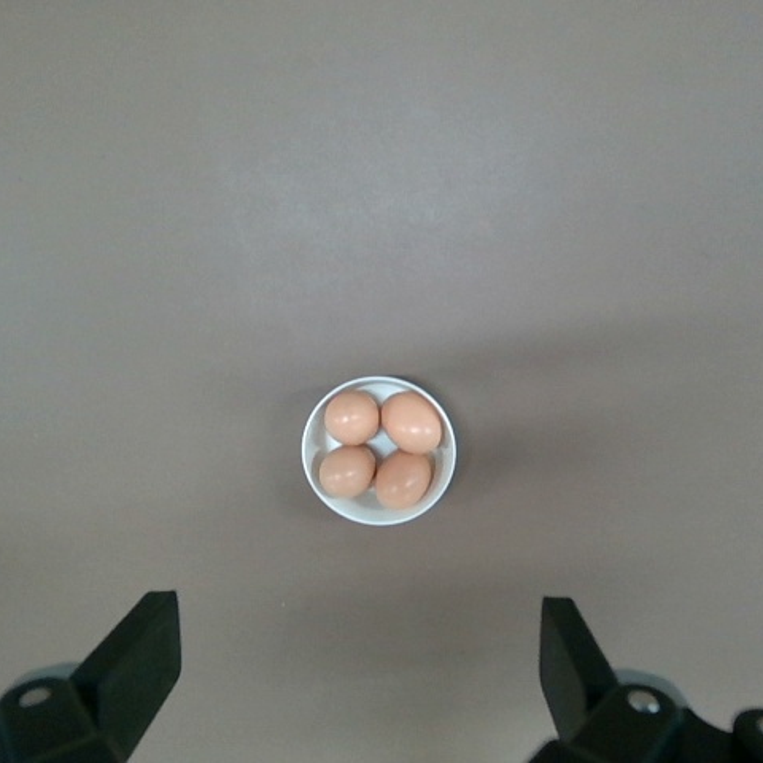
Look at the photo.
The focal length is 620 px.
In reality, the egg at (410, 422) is 5.4 cm wide.
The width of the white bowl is 11.9 cm.
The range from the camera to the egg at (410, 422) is 47.0 cm.
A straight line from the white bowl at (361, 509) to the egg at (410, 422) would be 8.4 cm long.
